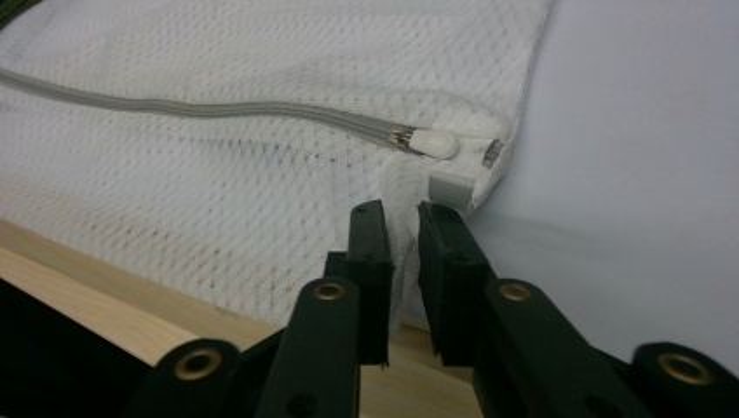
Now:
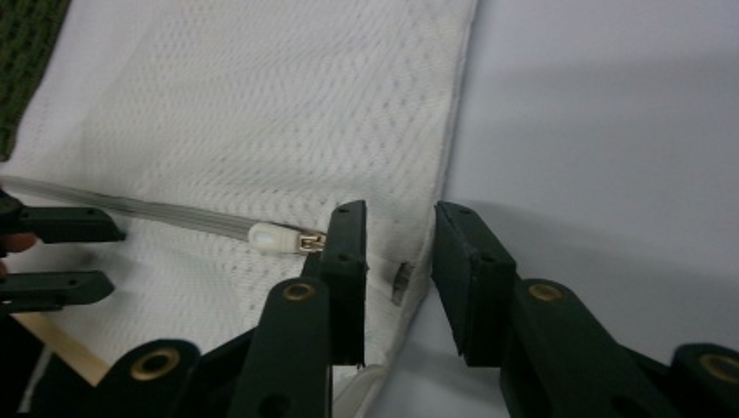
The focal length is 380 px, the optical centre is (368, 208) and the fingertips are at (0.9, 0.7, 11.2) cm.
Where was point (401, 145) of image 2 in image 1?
[489, 75]
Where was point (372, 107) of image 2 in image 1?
[464, 47]
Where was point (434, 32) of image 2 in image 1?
[524, 4]
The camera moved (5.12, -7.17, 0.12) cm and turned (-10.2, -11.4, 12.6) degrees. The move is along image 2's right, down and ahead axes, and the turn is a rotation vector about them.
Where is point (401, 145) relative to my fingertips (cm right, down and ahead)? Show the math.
Match in image 1: (489, 75)
Lens distortion: small
Without the rotation = (489, 75) rotated by (10.2, 11.4, -12.6) degrees = (548, -60)
Parallax in y = -60 - 145 = -205 px
Pixels from centre = -60 - 208 = -268 px
Depth = (focal length · move down - pixels from centre · move ahead) / parallax = (380 · (-7.17) - (-268) · 0.12) / (-205) = (-2724.6 - (-32.16)) / (-205) = -2692.44 / (-205) = 13.1 cm
Right of the camera = (x - centre x) · depth / focal length = (401 - 368) · 13.1 / 380 = 1.1 cm
Down from the camera = (y - centre y) · depth / focal length = (145 - 208) · 13.1 / 380 = -2.2 cm
Offset = (right, down, depth) - fingertips = (1.1, -2.2, 13.1) - (0.9, 0.7, 11.2) = (0.2, -2.9, 1.9) cm
Between the fingers? no
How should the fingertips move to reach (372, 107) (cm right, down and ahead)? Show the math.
Match in image 1: (464, 47)
Lens distortion: small
Without the rotation = (464, 47) rotated by (10.2, 11.4, -12.6) degrees = (511, -85)
Parallax in y = -85 - 107 = -192 px
Pixels from centre = -85 - 208 = -293 px
Depth = (focal length · move down - pixels from centre · move ahead) / parallax = (380 · (-7.17) - (-293) · 0.12) / (-192) = (-2724.6 - (-35.16)) / (-192) = -2689.44 / (-192) = 14.0 cm
Right of the camera = (x - centre x) · depth / focal length = (372 - 368) · 14.0 / 380 = 0.1 cm
Down from the camera = (y - centre y) · depth / focal length = (107 - 208) · 14.0 / 380 = -3.7 cm
Offset = (right, down, depth) - fingertips = (0.1, -3.7, 14.0) - (0.9, 0.7, 11.2) = (-0.8, -4.4, 2.8) cm
Between the fingers? no
